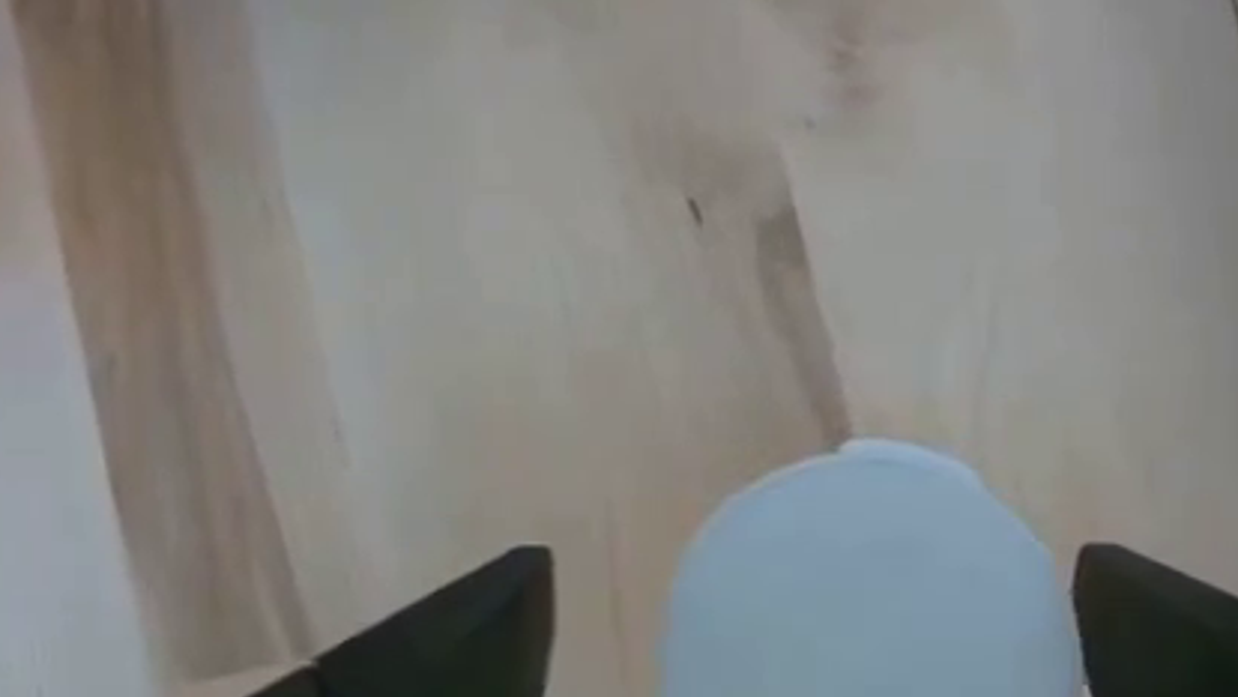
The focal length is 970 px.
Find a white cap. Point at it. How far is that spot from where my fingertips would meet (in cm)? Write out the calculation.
Where the fingertips would meet: pixel (821, 581), depth ≈ 10.9 cm
White cap: pixel (871, 647), depth ≈ 9.9 cm
Forward = object depth - fingertip depth = 9.9 - 10.9 = -1.0 cm
Right of the fingertips ≈ 0.4 cm
Down from the fingertips ≈ 0.5 cm
Straight-line distance = sqrt(forward^2 + right^2 + down^2) = sqrt((-1.0)^2 + 0.4^2 + 0.5^2) = 1.2 cm
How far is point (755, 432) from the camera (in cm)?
17.0
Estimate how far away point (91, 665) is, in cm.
17.3
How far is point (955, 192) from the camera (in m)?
0.170
